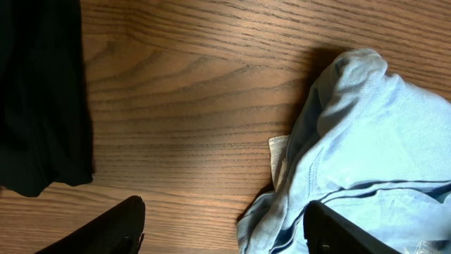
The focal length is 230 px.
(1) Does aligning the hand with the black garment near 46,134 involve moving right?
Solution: no
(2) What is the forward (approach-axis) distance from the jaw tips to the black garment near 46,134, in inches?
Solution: 2.4
